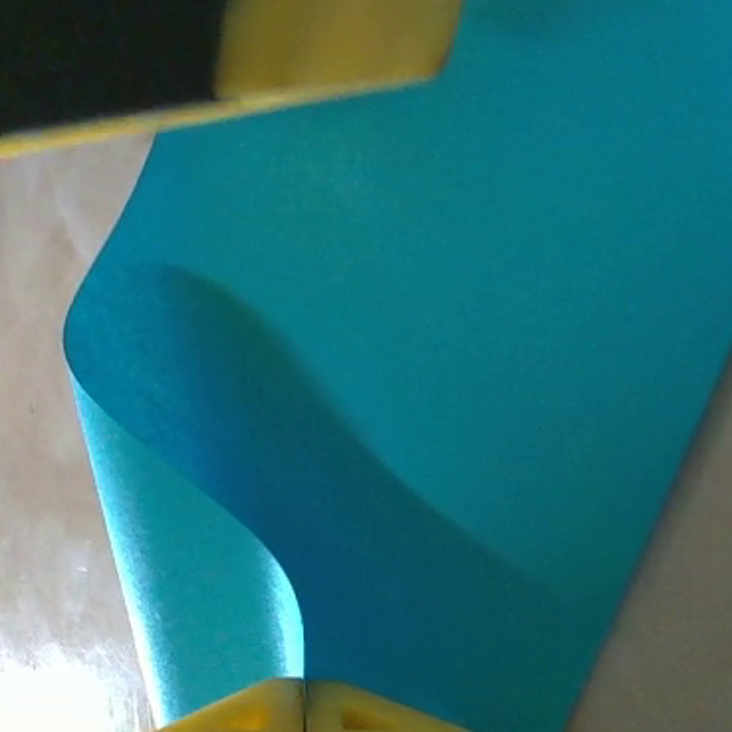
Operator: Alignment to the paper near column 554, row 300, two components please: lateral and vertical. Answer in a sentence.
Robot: Jog 1.1 inches right and 1.8 inches up.
